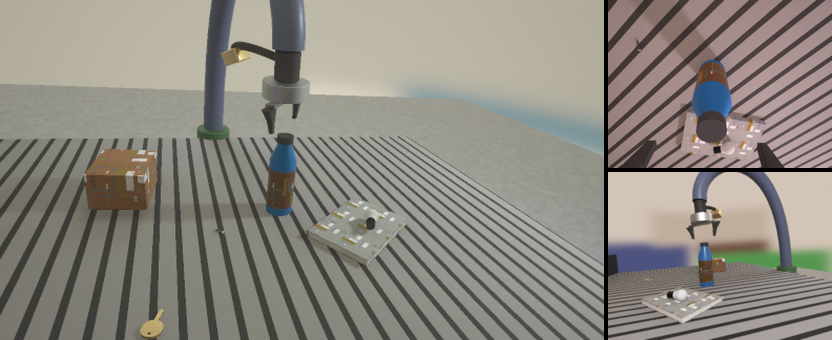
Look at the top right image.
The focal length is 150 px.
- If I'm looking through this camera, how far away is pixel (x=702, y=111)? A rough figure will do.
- 15 cm
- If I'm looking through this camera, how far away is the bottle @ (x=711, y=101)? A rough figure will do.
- 16 cm
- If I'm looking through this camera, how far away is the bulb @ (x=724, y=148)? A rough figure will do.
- 33 cm
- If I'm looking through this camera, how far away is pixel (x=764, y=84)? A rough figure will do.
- 30 cm
